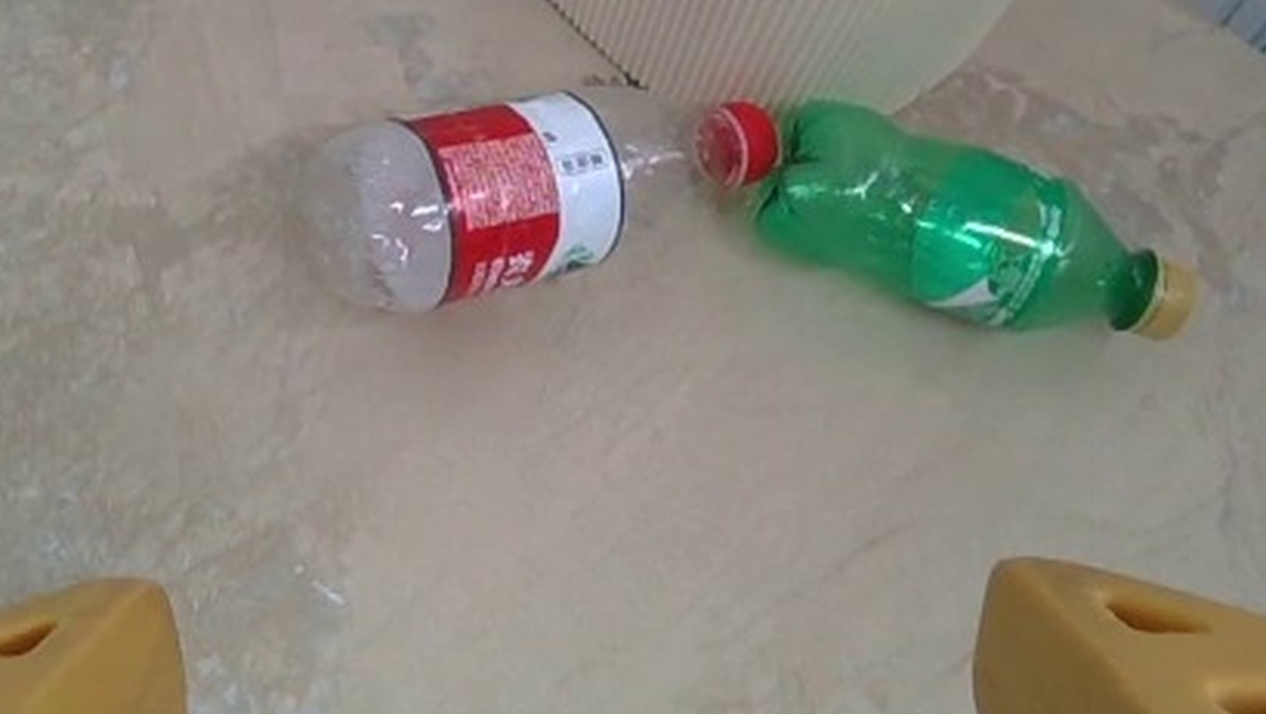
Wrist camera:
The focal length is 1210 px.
[request] What's the physical length of the green bottle? Give it in centimetres. Reply in plain English.
[reply] Around 18.9 cm, longest side.
[request] 10 cm of clearance, enough for the green bottle? Answer yes or no.
[reply] Yes
[request] how far away is the green bottle from the camera in this shot
Give it in centimetres. Reply in plain English.
[reply] Roughly 42.5 cm from the viewpoint.
